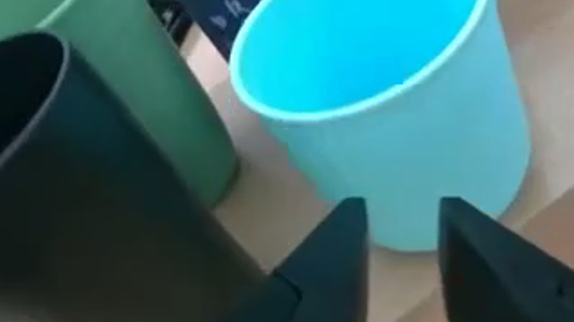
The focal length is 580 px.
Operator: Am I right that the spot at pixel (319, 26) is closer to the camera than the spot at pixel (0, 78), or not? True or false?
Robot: false
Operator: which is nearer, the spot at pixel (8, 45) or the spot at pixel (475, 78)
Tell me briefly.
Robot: The spot at pixel (475, 78).
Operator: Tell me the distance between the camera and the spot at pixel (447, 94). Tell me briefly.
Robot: Somewhere near 15.4 centimeters.
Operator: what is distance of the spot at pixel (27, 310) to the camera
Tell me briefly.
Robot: About 16.5 centimeters from the camera.
